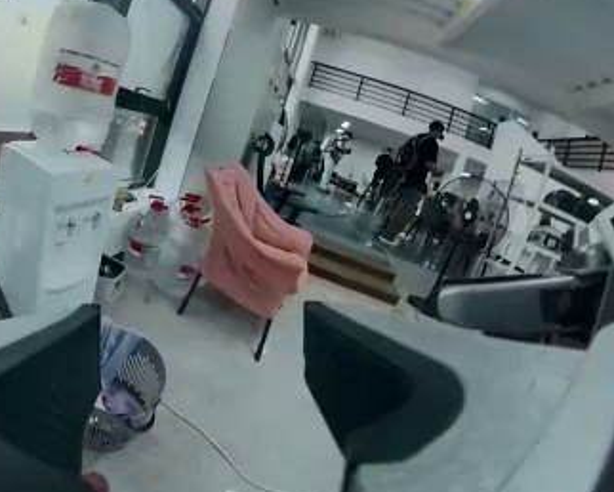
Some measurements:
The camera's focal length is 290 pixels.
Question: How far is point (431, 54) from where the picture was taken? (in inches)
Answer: About 111.3 in.

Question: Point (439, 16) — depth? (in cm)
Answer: About 243.8 cm.

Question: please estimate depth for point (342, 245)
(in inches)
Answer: About 142.4 in.

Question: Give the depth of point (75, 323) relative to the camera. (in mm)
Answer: About 63 mm.

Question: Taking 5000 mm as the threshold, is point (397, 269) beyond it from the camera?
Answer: No.

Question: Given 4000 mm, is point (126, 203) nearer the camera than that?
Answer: Yes.

